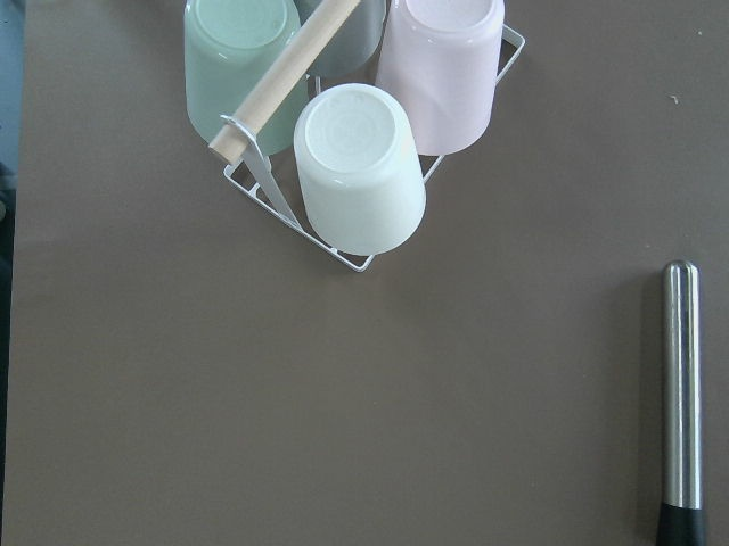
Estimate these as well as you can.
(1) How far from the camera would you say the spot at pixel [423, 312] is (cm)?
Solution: 40.2
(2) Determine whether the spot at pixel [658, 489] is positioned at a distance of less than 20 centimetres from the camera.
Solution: no
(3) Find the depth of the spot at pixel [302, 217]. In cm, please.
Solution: 41.3
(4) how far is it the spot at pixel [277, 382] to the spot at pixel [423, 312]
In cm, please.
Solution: 12.1
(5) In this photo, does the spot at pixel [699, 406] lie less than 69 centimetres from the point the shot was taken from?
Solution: yes
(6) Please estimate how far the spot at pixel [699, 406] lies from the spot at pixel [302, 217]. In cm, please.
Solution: 32.0
